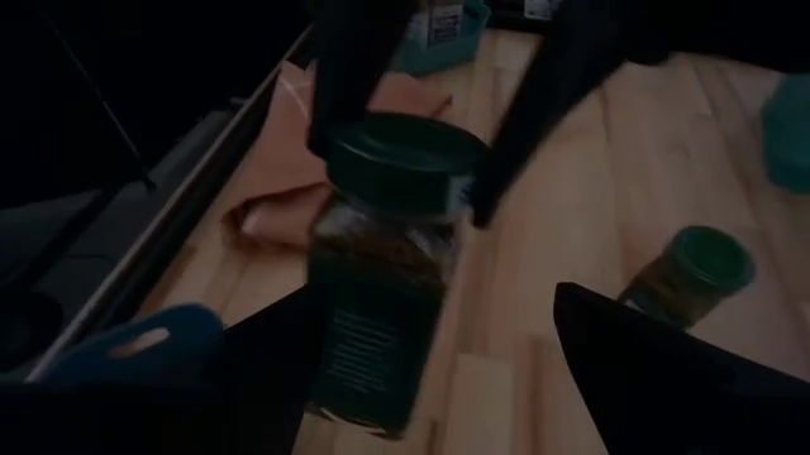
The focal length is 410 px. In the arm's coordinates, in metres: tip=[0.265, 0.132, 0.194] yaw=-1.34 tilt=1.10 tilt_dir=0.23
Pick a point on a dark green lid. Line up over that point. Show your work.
Dark green lid: pixel (403, 162)
Going straight down, the gripper lands at: (445, 302)
Offset right in the image ≈ -0.011 m
Offset up in the image ≈ 0.018 m
Image right, in the arm's axes = (cos(yaw), sin(yaw)) = (cos(-1.34), sin(-1.34)) = (0.229, -0.973)
Image up, in the arm's axes = (-sin(yaw), cos(yaw)) = (0.973, 0.229)
Move = offset right × image right + offset up × image up = -0.011 × (0.229, -0.973) + 0.018 × (0.973, 0.229) = (0.015, 0.015) m
New position = tip + move = (0.265, 0.132) + (0.015, 0.015) = (0.280, 0.147) m
Distance to move = √(0.015² + 0.015²) = 0.021 m
Lined up already (within 0.02 m)? 0.021 ≥ 0.02, so no
